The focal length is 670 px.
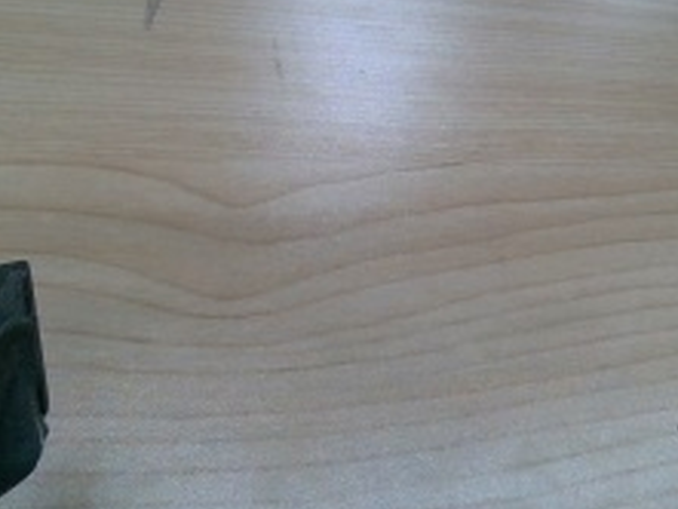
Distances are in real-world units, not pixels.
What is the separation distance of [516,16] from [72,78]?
0.450ft

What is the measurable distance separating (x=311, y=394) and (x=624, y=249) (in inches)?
3.35

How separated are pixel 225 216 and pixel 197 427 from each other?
0.049 m

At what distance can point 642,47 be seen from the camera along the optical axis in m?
0.218

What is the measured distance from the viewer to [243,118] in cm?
16.4

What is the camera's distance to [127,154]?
5.91 inches

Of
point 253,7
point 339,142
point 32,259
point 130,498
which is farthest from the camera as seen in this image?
point 253,7

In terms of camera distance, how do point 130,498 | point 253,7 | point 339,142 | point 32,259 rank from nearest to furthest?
point 130,498
point 32,259
point 339,142
point 253,7

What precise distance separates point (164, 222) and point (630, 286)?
104 millimetres

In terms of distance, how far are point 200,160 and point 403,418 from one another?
7.4cm

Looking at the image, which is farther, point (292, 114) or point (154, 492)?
point (292, 114)

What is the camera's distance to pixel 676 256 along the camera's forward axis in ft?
0.527

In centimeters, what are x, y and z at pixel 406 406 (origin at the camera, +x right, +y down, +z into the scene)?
(1.2, 2.8, 12.3)

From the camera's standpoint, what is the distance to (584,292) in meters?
0.149

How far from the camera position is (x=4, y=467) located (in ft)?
0.251

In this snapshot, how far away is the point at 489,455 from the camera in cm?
12.0

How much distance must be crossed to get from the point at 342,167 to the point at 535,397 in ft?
0.223

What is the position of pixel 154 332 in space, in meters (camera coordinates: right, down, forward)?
(-0.035, 0.015, 0.123)

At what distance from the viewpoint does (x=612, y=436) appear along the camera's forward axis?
0.127 metres

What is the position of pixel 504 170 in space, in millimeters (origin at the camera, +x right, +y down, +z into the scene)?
(41, -21, 169)

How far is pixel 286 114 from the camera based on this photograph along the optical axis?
16.8 cm

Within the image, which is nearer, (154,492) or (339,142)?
(154,492)

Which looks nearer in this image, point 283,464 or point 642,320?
point 283,464
